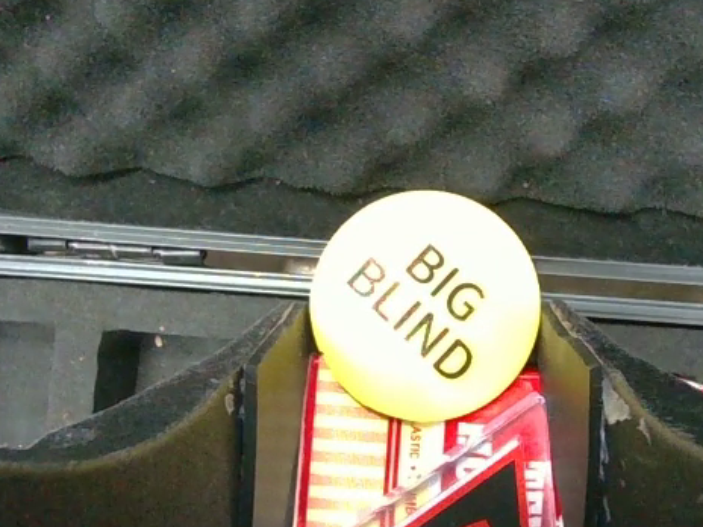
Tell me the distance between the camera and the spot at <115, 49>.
15 cm
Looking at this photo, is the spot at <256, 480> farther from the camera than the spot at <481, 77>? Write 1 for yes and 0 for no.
0
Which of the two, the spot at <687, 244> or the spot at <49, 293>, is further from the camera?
The spot at <49, 293>
